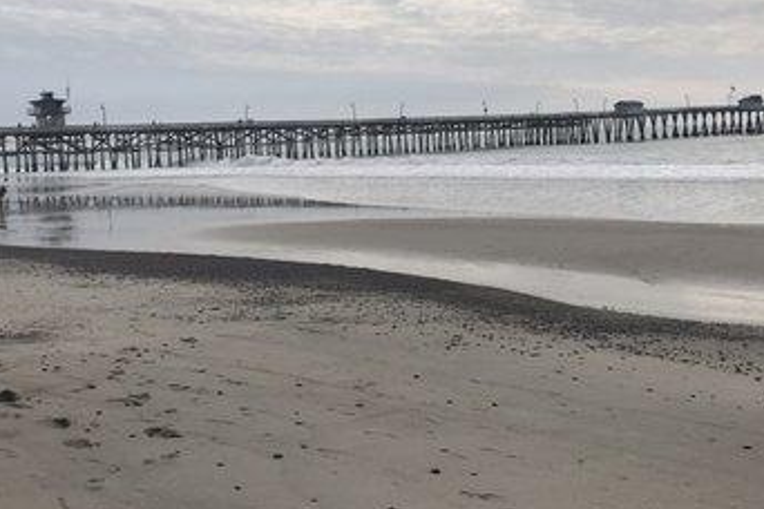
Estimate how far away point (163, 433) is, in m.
5.074
